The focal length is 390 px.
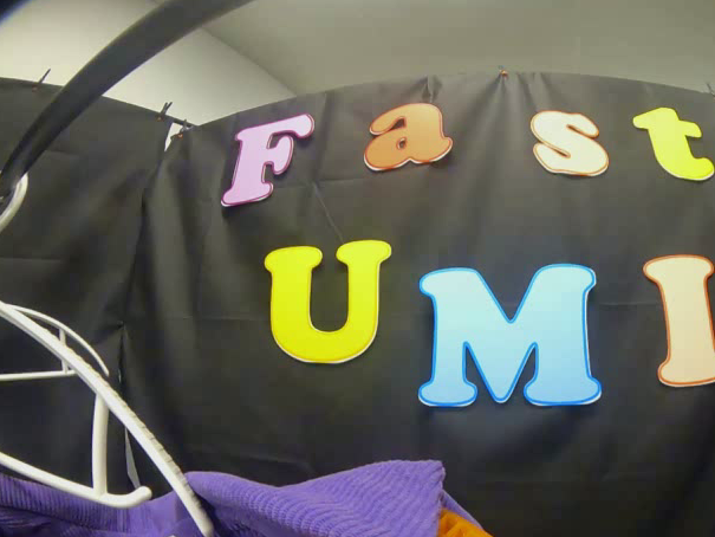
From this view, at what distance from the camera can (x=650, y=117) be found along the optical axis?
0.773m

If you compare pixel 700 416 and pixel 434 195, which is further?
pixel 434 195

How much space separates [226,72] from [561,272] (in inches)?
95.24

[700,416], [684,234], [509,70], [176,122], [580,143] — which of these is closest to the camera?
[700,416]

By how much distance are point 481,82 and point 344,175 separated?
535mm

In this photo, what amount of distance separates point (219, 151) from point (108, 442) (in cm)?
114.0

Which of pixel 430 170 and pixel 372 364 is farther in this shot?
pixel 430 170

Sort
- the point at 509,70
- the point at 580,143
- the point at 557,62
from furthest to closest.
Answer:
the point at 557,62
the point at 509,70
the point at 580,143

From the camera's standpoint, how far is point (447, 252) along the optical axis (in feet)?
2.773

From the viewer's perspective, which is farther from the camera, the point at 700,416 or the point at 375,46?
the point at 375,46

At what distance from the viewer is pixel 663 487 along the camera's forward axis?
479mm

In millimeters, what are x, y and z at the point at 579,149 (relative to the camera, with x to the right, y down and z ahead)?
(550, -377, 818)

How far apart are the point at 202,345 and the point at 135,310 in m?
0.316

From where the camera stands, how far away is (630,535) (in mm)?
469

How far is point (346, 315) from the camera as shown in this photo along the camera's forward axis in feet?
2.930

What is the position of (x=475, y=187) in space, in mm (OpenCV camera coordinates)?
(281, -233, 880)

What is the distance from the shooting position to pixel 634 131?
77.8 centimetres

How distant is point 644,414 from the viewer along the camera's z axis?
0.554m

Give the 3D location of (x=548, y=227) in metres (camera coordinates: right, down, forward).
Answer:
(0.427, -0.119, 0.778)

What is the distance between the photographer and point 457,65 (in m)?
2.550

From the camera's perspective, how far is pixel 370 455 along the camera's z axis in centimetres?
73.1

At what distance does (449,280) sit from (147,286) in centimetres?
92.5

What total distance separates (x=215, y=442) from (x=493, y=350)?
758mm
